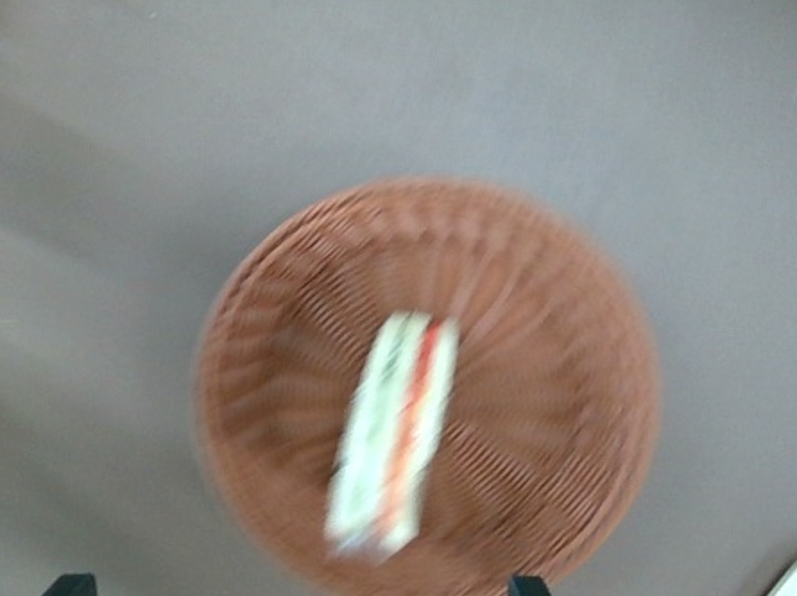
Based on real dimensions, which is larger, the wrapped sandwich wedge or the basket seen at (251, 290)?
The basket.

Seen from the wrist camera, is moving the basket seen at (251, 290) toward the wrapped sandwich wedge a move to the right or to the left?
Right.

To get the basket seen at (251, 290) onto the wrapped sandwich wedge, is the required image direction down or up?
Down.

